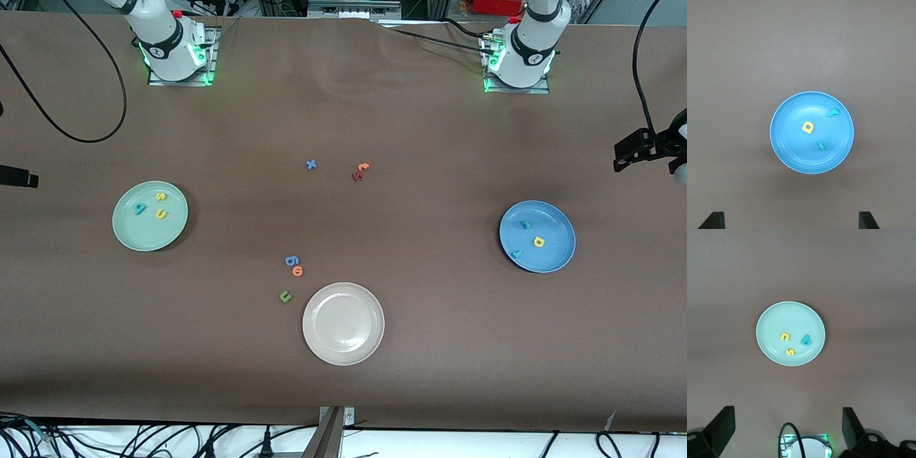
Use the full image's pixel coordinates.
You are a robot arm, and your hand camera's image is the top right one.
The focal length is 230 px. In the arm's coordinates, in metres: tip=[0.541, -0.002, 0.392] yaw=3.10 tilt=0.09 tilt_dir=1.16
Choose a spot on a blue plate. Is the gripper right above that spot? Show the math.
Blue plate: pixel (787, 146)
Where the gripper would land: (807, 128)
Gap right in the image: about -0.049 m
Gap up in the image: about -0.043 m
Image right, in the arm's axes = (cos(yaw), sin(yaw)) = (cos(3.10), sin(3.10)) = (-0.999, 0.042)
Image up, in the arm's axes = (-sin(yaw), cos(yaw)) = (-0.042, -0.999)
Move = gap right * image right + gap up * image up = -0.049 * (-0.999, 0.042) + (-0.043) * (-0.042, -0.999) = (0.051, 0.041) m
Goal = tip + move = (0.541, -0.002) + (0.051, 0.041) = (0.592, 0.039) m
Length of the move = sqrt(0.051^2 + 0.041^2) = 0.065 m
Lined up (within 0.02 m)? 0.065 >= 0.02, so no
